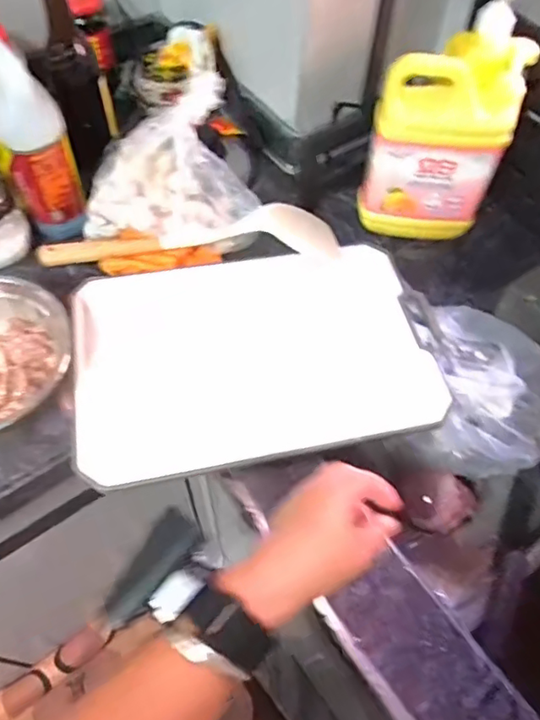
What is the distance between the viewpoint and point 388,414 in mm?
596

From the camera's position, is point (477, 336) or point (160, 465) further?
point (477, 336)

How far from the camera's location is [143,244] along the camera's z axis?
0.640 m

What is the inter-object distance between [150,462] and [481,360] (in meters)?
0.370

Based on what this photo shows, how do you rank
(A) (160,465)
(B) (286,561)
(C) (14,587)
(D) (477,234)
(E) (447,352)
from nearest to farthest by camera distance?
(B) (286,561), (A) (160,465), (E) (447,352), (D) (477,234), (C) (14,587)

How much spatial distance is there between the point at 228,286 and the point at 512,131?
1.134 ft

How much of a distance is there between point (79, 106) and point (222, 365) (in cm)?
35.0

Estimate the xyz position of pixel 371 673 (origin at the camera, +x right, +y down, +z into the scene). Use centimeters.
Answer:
(8.4, 25.9, 46.6)

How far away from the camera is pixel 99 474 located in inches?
20.82

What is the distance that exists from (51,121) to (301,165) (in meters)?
0.305

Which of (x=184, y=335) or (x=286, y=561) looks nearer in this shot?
(x=286, y=561)

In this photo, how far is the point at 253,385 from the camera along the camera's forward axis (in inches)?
24.82

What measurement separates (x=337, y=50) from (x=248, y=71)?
155 mm

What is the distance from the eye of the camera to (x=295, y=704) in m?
1.045

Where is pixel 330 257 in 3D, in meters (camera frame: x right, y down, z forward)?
(0.073, -0.124, 0.678)

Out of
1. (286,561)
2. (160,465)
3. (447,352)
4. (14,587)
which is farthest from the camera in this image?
(14,587)

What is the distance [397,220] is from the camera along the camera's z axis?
647 millimetres

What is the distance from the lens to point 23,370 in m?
0.578

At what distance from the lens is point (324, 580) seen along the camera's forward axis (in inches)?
12.98

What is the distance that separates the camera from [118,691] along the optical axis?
0.983 feet

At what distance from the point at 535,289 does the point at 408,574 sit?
14.56 inches

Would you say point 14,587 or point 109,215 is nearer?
point 109,215

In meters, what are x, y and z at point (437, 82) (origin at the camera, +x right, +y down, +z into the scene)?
(0.162, -0.269, 0.534)
